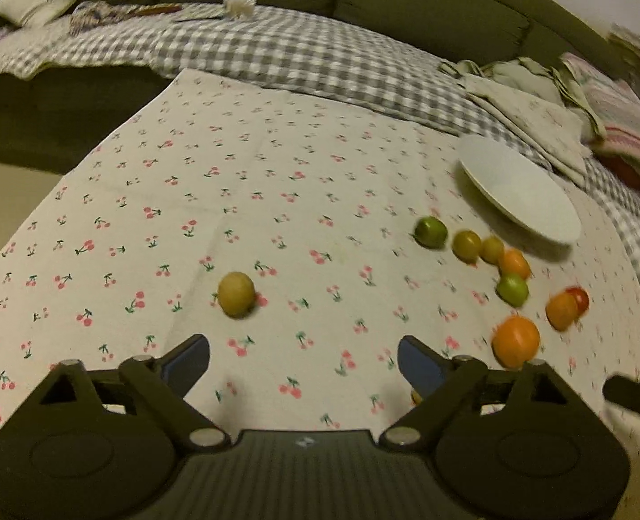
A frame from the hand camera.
how far away is point [140, 7] from point [332, 325]
Report lengths in millimeters. Just the number.
1120

Point [341, 514] further away than point [419, 31]?
no

What's the camera depth reading for point [332, 325] in millimeters? Just the number.
237

hey which is further back, point [140, 7] or point [34, 149]
point [140, 7]

Say the depth of point [447, 53]. Report lengths in millimeters. Just the number.
792

From this vantage point, how far off is point [412, 10] in millimeters? Just the number.
749

